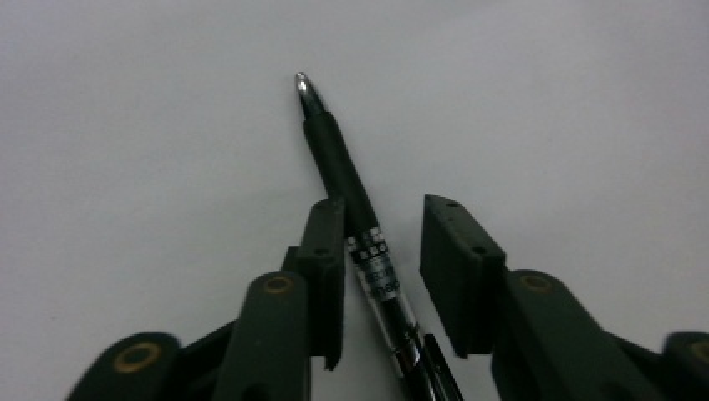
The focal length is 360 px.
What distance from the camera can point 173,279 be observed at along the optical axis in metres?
0.11

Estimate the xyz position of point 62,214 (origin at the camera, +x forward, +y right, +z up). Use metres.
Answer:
(0.115, -0.093, -0.004)

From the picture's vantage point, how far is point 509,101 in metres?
0.12

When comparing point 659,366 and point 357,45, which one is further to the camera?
point 357,45

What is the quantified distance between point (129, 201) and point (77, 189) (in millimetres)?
17

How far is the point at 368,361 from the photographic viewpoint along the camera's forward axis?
0.11 metres

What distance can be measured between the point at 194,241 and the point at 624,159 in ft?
0.48

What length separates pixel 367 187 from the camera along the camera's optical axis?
0.392ft

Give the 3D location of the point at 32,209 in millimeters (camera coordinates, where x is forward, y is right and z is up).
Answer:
(115, -103, -3)

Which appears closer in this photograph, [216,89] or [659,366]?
[659,366]

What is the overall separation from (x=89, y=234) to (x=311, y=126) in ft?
0.26

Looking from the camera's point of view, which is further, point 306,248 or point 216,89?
point 216,89

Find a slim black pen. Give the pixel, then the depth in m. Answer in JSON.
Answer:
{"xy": [360, 234], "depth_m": 0.109}

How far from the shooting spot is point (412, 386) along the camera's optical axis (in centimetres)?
10.5

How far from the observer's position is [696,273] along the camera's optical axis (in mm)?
119

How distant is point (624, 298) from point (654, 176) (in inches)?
1.70

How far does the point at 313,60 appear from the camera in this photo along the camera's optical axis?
4.90 inches

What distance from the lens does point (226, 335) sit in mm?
66
